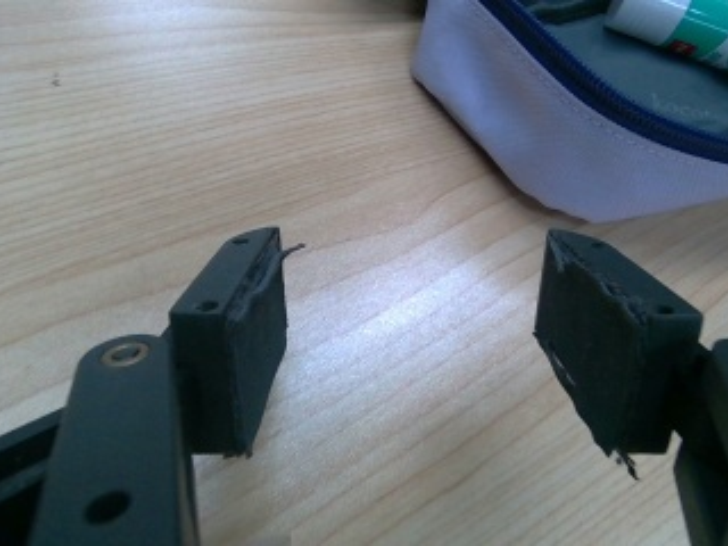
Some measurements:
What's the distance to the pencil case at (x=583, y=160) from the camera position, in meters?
Maybe 0.138 meters.
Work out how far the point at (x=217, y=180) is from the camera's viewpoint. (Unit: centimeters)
14.4 centimeters or so.
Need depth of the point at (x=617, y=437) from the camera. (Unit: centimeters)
About 7.7 centimeters.
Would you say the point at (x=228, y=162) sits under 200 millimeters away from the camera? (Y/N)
Y
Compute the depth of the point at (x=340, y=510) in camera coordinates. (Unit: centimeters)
Around 10.7 centimeters.
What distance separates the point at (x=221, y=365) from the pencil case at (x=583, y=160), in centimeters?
approx 11.5 centimeters
